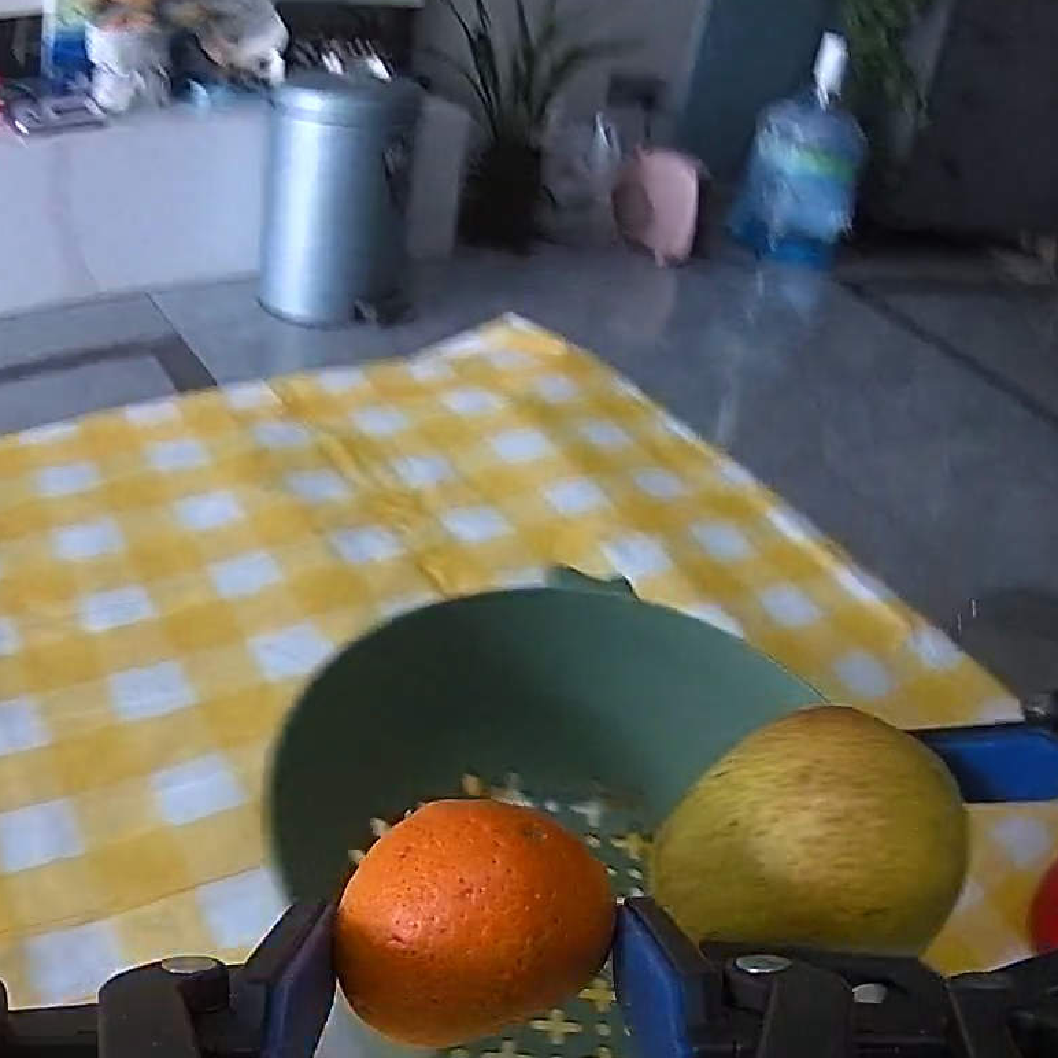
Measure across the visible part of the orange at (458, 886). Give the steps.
Physical size ≈ 3.4 cm
Edge pixels: (431, 803), (505, 1025)
Size in pixels = √((505 − 431)² + (1025 − 803)²) = 234 px
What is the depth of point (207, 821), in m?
0.359
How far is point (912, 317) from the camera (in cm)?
218.2
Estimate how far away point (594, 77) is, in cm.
208.6
